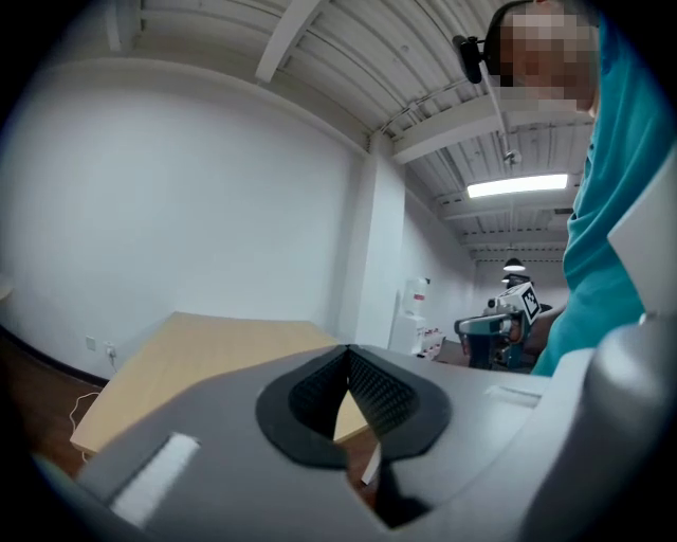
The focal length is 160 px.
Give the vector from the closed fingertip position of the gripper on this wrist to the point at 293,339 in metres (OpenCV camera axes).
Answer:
(-0.269, 0.342, 0.724)

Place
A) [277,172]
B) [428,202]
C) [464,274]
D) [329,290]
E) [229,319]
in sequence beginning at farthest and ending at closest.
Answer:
[464,274], [428,202], [329,290], [277,172], [229,319]

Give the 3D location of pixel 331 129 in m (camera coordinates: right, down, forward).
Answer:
(-0.081, -1.314, 1.229)

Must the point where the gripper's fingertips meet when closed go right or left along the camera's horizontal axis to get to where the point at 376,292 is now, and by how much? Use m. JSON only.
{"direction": "right", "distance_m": 0.309}

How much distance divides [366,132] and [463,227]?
323.9 cm

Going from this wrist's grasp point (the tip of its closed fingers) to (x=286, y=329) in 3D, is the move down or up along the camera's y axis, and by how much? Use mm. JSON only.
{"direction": "down", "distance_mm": 341}

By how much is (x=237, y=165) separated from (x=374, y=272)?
4.439 feet

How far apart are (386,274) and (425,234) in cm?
148.3

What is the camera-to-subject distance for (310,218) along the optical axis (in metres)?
1.246

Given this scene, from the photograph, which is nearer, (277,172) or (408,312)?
(277,172)

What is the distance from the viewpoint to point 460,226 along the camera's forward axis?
10.624 ft

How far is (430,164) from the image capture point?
5.941ft

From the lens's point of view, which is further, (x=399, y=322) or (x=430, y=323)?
(x=430, y=323)

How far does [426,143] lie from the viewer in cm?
119.7

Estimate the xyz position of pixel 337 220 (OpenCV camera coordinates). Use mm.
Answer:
(-20, -431, 1397)

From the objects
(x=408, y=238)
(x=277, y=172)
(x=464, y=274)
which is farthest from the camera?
(x=464, y=274)

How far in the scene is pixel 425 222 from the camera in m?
2.398

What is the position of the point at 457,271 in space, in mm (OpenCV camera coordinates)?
(2899, 69, 3444)

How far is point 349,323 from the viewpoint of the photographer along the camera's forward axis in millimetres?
1320

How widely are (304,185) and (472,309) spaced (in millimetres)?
6149

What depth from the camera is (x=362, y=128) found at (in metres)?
1.454

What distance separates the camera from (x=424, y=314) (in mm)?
2489

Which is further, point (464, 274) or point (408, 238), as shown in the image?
point (464, 274)

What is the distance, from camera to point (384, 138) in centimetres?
148.2

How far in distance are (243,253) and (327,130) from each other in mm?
1355

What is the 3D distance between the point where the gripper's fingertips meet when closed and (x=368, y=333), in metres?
1.362

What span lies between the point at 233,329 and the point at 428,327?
9.850 ft
